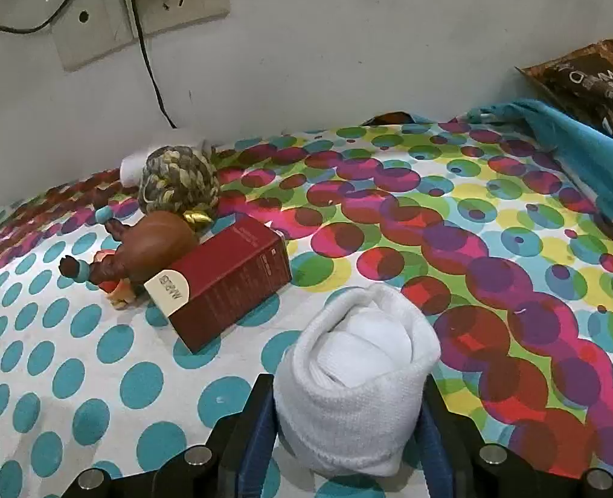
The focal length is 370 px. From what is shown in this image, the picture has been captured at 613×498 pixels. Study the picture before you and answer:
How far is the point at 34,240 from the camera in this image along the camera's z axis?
0.271m

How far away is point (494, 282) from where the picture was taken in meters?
0.157

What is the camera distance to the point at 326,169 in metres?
0.251

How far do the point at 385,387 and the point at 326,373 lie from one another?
15mm

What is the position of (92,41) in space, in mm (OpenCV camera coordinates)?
(-191, -186, 250)

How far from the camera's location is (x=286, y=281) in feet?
0.576

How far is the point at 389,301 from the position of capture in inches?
4.53

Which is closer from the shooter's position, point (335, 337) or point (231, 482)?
point (231, 482)

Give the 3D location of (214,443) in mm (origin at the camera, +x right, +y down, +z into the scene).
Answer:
(-24, 47, 81)

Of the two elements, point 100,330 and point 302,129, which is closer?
point 100,330

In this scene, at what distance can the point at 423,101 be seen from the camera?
11.34 inches

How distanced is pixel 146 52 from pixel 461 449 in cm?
33.7

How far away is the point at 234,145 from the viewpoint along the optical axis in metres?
0.309

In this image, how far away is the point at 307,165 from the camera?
10.18 inches

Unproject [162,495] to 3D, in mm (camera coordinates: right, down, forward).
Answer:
(-31, 48, 59)

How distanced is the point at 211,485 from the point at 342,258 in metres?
0.132

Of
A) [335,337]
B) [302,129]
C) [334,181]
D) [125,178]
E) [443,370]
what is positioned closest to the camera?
[335,337]

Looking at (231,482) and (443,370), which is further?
(443,370)

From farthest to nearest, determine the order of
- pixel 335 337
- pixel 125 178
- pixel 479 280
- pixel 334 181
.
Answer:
pixel 125 178 > pixel 334 181 > pixel 479 280 > pixel 335 337

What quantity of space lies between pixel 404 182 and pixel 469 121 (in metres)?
0.120

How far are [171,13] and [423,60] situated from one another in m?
0.206

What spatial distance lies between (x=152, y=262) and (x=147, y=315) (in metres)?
0.032

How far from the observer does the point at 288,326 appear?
159mm
